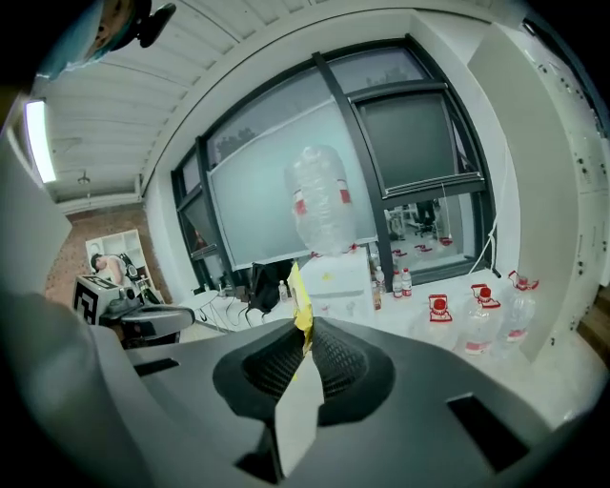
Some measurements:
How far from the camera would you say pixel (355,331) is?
Approximately 3 in
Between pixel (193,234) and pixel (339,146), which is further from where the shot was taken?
Pixel (193,234)
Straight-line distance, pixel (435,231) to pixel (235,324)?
Approximately 89 in
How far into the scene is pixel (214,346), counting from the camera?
Approximately 2 in
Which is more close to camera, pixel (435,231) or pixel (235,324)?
Pixel (435,231)
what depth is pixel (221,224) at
Approximately 64 in
